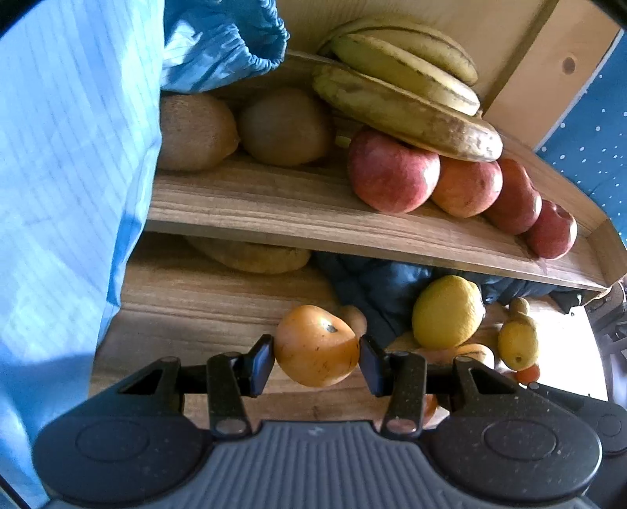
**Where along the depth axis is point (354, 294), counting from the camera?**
22 centimetres.

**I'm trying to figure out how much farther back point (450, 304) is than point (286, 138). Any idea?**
3 centimetres.

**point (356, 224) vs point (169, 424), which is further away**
Point (356, 224).

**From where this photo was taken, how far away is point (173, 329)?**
18 centimetres.

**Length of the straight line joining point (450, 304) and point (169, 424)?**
20 centimetres.

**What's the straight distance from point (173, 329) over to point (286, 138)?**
14 centimetres.

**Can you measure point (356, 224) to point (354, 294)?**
6 centimetres.

